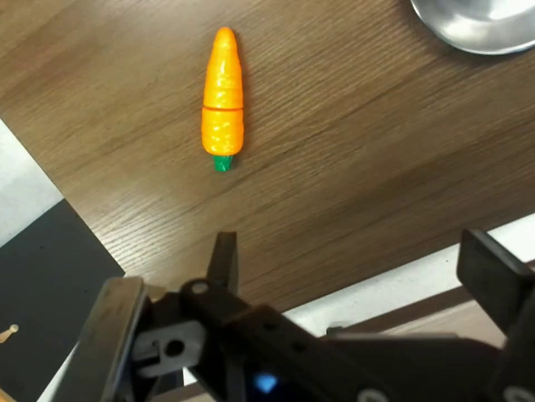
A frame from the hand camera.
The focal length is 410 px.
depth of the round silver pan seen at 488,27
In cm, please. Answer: 29.5 cm
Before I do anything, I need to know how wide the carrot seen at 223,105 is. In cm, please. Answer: 3.1 cm
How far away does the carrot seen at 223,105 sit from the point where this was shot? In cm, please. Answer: 31.9 cm
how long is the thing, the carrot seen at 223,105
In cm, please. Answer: 11.2 cm
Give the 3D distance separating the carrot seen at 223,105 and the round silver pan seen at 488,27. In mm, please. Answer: 202 mm
